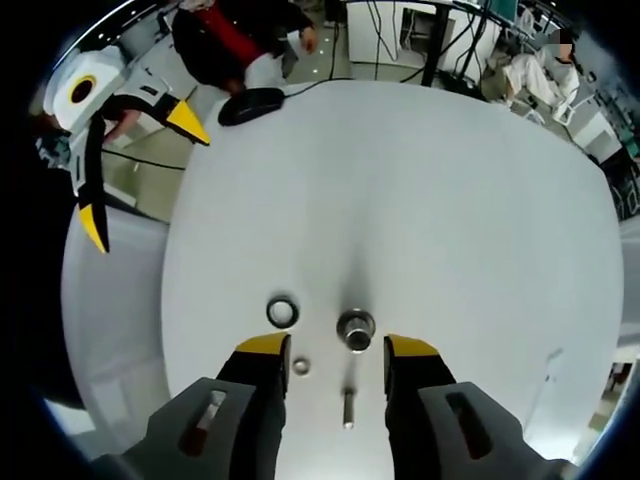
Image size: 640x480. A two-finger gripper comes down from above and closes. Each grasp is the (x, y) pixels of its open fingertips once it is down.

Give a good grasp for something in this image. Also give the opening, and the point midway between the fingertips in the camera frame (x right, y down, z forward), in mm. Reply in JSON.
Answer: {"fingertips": [[331, 334], [381, 326]], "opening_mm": 42, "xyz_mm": [23, 70, 161]}

